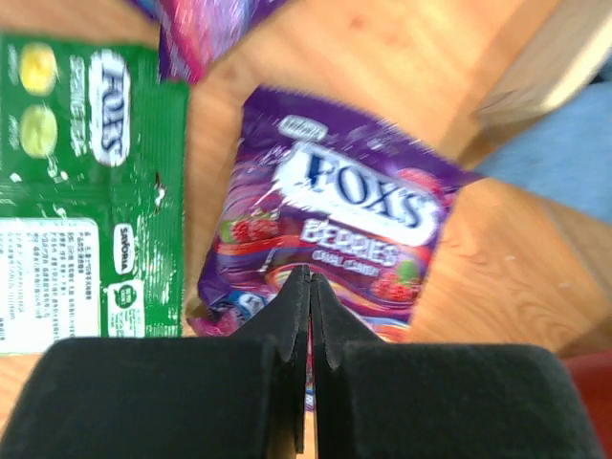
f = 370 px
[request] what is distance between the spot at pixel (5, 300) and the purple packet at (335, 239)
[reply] 13.8 centimeters
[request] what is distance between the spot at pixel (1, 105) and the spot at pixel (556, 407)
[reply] 18.0 centimeters
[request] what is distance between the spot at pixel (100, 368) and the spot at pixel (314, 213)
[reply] 14.9 centimeters
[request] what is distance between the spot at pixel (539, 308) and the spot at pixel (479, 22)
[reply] 20.8 centimeters
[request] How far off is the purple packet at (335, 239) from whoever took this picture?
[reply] 18.4 centimeters
